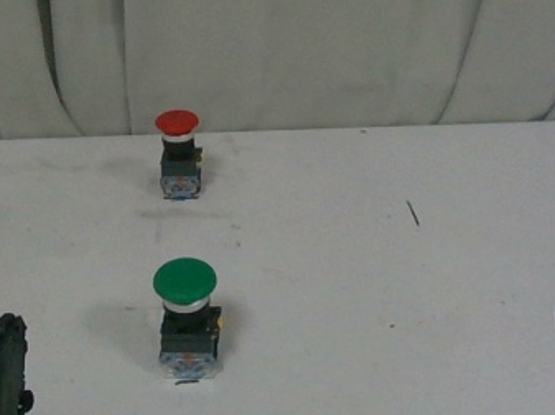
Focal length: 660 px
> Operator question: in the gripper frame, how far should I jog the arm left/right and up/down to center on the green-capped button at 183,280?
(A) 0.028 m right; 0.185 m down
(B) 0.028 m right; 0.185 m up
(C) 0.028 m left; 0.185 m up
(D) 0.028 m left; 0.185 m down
D
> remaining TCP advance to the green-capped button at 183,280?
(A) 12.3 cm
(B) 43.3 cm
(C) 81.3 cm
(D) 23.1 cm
D
